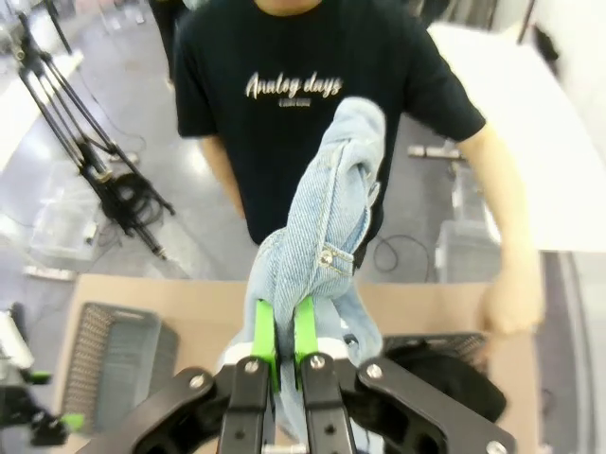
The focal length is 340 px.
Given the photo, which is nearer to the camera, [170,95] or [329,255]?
[329,255]

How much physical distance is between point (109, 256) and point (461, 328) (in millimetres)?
1940

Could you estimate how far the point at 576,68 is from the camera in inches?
50.13

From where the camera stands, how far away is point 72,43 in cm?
340.7

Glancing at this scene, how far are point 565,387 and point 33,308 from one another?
3227mm

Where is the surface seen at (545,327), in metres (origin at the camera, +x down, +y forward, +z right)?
(0.504, 1.498, 1.329)

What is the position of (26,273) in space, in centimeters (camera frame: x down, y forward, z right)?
(27.1, 185.9, -194.2)

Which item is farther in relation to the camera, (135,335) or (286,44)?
(135,335)

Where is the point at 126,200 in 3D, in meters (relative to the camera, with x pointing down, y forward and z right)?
(-0.235, 2.069, -1.166)

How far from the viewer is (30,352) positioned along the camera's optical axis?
1.59 m

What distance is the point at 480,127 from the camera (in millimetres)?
502

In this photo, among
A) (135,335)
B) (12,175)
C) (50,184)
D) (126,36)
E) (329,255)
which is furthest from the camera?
(126,36)

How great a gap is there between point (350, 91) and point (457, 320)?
21.82 inches

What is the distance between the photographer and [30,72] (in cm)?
104.5

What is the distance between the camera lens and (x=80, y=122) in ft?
8.05

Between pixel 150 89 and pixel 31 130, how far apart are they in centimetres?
152.8

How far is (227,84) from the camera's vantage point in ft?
1.54

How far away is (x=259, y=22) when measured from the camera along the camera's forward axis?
40.1 cm

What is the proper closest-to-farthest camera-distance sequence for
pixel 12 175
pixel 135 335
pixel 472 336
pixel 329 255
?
pixel 329 255 < pixel 472 336 < pixel 135 335 < pixel 12 175

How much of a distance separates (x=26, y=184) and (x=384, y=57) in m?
3.17

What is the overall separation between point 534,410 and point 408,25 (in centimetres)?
82.3

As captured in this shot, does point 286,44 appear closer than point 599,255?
Yes

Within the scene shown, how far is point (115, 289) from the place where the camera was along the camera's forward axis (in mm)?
813
